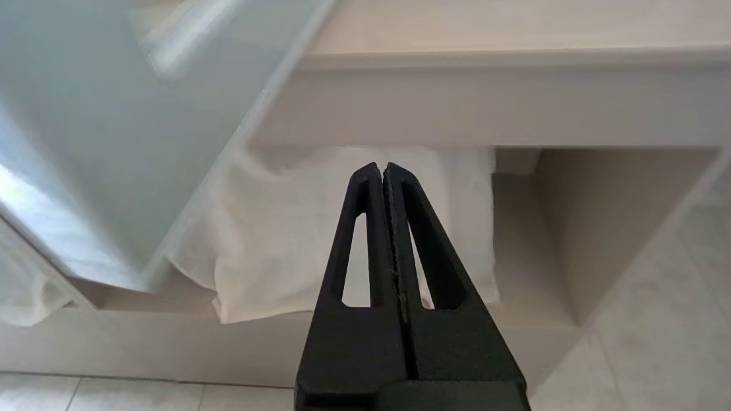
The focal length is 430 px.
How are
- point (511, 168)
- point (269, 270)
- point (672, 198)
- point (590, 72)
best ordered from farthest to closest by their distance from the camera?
point (511, 168) → point (269, 270) → point (672, 198) → point (590, 72)

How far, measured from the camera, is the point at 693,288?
1.16m

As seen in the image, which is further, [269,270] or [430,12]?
[269,270]

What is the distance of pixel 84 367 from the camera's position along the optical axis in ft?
3.23

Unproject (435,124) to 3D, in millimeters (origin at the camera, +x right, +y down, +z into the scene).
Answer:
(62, -73, 390)

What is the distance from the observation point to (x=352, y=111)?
379 millimetres

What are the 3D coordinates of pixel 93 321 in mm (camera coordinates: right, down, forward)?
(-506, 216, 774)

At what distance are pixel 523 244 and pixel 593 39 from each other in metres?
0.52

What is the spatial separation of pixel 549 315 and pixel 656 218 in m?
0.27

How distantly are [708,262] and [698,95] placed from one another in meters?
1.09

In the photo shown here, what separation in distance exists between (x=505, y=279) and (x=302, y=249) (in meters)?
0.36

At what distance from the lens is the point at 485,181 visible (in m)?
0.62

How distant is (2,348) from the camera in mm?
902

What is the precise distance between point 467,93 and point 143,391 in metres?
1.08

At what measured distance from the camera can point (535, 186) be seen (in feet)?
2.87

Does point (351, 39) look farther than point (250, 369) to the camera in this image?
No

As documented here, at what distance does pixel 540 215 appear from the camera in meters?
0.84

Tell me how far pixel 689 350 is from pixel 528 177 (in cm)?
63.9

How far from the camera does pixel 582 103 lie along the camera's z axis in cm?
36.8

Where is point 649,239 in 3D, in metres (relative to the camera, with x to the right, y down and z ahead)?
(0.340, 0.041, 0.528)

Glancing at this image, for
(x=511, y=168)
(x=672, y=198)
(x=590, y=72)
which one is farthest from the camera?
(x=511, y=168)

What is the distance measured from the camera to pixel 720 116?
0.38 meters

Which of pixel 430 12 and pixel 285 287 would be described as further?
pixel 285 287
